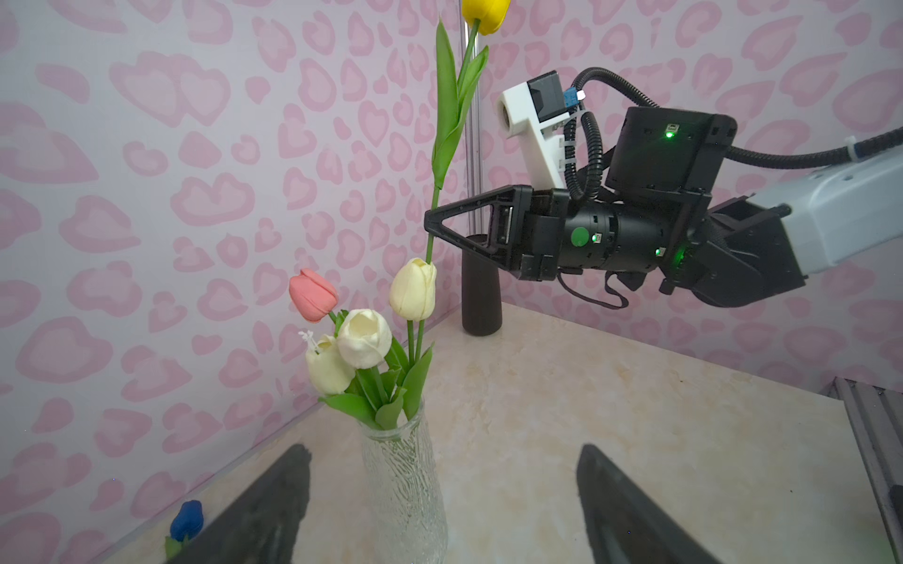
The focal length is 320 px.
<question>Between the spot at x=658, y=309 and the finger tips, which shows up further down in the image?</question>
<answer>the finger tips</answer>
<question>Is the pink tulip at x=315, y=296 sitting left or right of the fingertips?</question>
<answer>left</answer>
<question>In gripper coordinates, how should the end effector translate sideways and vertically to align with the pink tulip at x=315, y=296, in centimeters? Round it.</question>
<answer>11 to the left, 5 down</answer>
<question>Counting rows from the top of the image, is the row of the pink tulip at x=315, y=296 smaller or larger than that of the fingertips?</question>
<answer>smaller</answer>
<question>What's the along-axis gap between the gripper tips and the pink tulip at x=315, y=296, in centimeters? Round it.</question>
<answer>19</answer>
